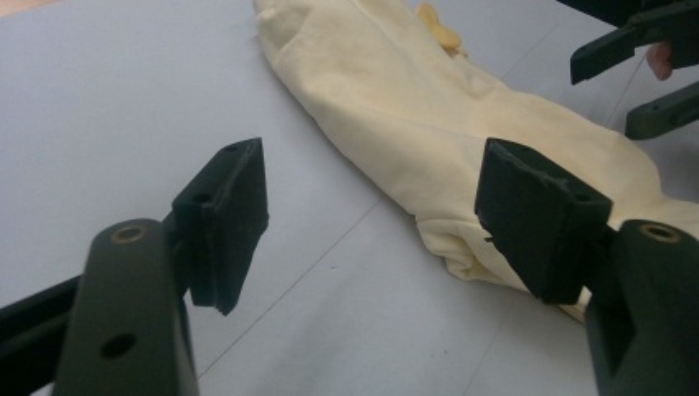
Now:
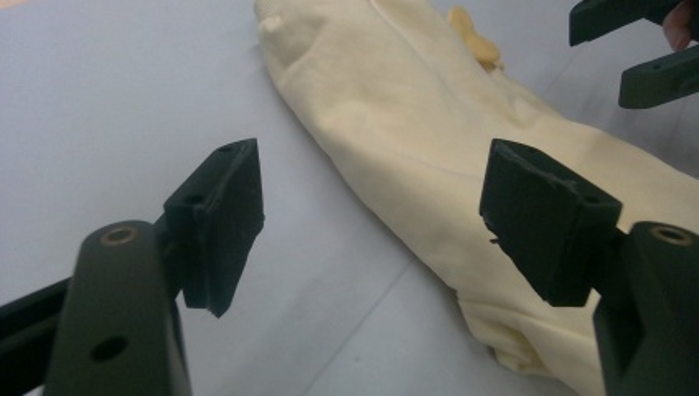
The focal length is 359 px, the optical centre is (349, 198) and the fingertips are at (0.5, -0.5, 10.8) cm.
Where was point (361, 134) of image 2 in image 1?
[338, 96]
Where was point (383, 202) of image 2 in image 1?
[355, 149]
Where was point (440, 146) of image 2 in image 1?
[404, 106]
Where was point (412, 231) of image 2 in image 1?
[379, 170]
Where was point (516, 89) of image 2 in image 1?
[475, 71]
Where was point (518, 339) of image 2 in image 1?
[460, 244]
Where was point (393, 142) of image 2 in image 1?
[364, 102]
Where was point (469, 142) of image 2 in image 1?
[431, 106]
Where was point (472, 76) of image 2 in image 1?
[435, 58]
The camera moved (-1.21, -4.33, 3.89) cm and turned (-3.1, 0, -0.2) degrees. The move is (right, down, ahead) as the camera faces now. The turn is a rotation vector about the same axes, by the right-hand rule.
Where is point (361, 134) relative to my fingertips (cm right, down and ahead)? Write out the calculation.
Same point in image 1: (338, 96)
Lens distortion: small
Without the rotation = (338, 96) rotated by (3.1, 0, 0.2) degrees = (338, 75)
Disparity in y = 75 − 134 = -59 px
Pixels from centre = 75 − 198 = -123 px
Depth = (focal length × move down − pixels from centre × move ahead) ÷ disparity = (359 × (-4.33) − (-123) × 3.89) ÷ (-59) = (-1554.47 − (-478.47)) ÷ (-59) = -1076 ÷ (-59) = 18.2 cm
Right of the camera = (x − centre x) × depth ÷ focal length = (361 − 349) × 18.2 ÷ 359 = 0.6 cm
Down from the camera = (y − centre y) × depth ÷ focal length = (134 − 198) × 18.2 ÷ 359 = -3.2 cm
From the fingertips = (right, down, depth) − fingertips = (0.6, -3.2, 18.2) − (0.5, -0.5, 10.8) = (0.1, -2.7, 7.4) cm
Between the fingers? no
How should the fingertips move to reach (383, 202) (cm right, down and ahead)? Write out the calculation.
Same point in image 1: (355, 149)
Lens distortion: small
Without the rotation = (355, 149) rotated by (3.1, 0, 0.2) degrees = (355, 129)
Disparity in y = 129 − 202 = -73 px
Pixels from centre = 129 − 198 = -69 px
Depth = (focal length × move down − pixels from centre × move ahead) ÷ disparity = (359 × (-4.33) − (-69) × 3.89) ÷ (-73) = (-1554.47 − (-268.41)) ÷ (-73) = -1286.06 ÷ (-73) = 17.6 cm
Right of the camera = (x − centre x) × depth ÷ focal length = (383 − 349) × 17.6 ÷ 359 = 1.7 cm
Down from the camera = (y − centre y) × depth ÷ focal length = (202 − 198) × 17.6 ÷ 359 = 0.2 cm
From the fingertips = (right, down, depth) − fingertips = (1.7, 0.2, 17.6) − (0.5, -0.5, 10.8) = (1.2, 0.7, 6.8) cm
Between the fingers? no
